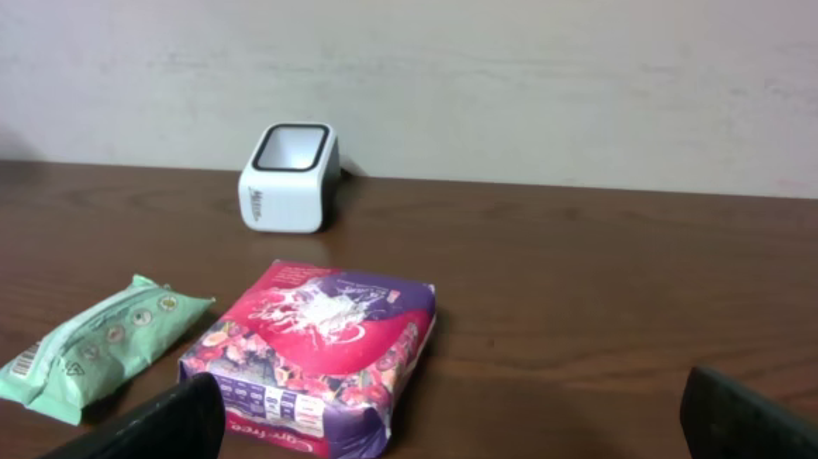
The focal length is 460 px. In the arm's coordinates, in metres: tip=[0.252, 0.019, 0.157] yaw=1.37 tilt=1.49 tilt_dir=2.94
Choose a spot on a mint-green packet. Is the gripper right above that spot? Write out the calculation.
Mint-green packet: pixel (113, 340)
Where the gripper would land: below the image
Offset right in the image ≈ -0.228 m
Offset up in the image ≈ 0.170 m
Image right, in the arm's axes = (cos(yaw), sin(yaw)) = (cos(1.37), sin(1.37)) = (0.199, 0.980)
Image up, in the arm's axes = (-sin(yaw), cos(yaw)) = (-0.980, 0.199)
Move = offset right * image right + offset up * image up = -0.228 * (0.199, 0.980) + 0.170 * (-0.980, 0.199) = (-0.212, -0.190) m
Target = tip + move = (0.252, 0.019) + (-0.212, -0.190) = (0.040, -0.171) m
Length of the move = sqrt((-0.212)^2 + (-0.190)^2) = 0.285 m
Lined up (within 0.02 m)? 0.285 >= 0.02, so no
